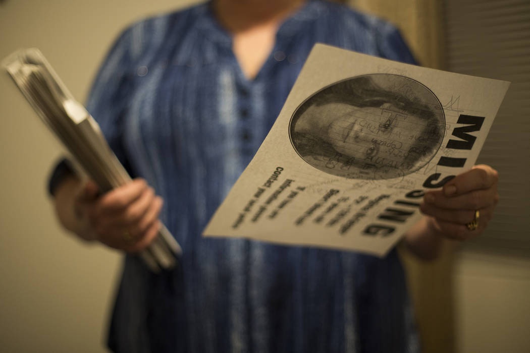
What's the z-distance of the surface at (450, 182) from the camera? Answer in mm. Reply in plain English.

Relative to the camera, the surface at (450, 182) sits at a depth of 434 mm.

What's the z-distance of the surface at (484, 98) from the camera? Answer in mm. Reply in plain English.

Relative to the camera, the surface at (484, 98) sits at a depth of 378 mm.

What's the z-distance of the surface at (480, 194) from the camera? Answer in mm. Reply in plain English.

Relative to the camera, the surface at (480, 194) sits at a depth of 431 mm.

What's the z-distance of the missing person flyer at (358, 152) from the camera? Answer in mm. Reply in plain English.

Relative to the camera, the missing person flyer at (358, 152) sits at a depth of 412 mm.

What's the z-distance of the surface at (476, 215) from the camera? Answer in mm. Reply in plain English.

Relative to the camera, the surface at (476, 215) sits at a depth of 445 mm.

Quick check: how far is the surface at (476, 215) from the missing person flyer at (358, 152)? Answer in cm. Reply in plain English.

The real-world distance between the surface at (476, 215) and the missing person flyer at (358, 152) is approximately 14.9 cm.

